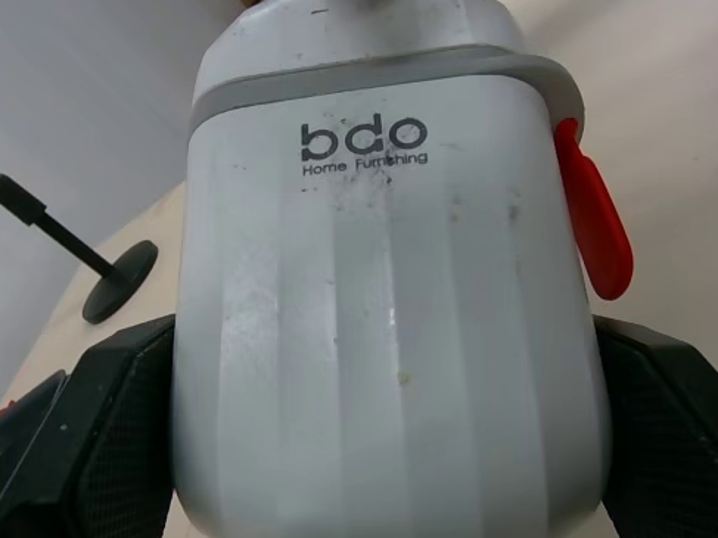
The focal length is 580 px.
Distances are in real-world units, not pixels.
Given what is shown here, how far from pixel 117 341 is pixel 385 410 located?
4.0cm

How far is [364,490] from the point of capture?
2.54 inches

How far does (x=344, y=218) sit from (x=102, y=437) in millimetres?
40

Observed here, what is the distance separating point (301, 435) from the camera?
0.067m

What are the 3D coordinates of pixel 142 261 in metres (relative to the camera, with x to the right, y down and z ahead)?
(-0.201, -0.007, 0.526)

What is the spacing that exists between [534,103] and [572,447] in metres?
0.051

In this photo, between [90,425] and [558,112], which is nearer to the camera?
[90,425]

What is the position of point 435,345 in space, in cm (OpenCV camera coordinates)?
(0.9, 0.9, 6.9)

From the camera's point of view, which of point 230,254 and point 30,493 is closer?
point 30,493

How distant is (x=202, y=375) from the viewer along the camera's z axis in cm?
7.4

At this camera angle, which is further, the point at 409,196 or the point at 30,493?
the point at 409,196

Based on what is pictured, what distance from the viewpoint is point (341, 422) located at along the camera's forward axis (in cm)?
6.7

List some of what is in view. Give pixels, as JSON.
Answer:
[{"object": "grey band", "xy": [370, 70]}]

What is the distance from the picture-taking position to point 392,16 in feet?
0.309

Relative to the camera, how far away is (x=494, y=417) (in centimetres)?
6.7

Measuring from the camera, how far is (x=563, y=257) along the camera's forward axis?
0.079 m

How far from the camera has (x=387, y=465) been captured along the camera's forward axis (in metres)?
0.065

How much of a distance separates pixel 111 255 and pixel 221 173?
613mm
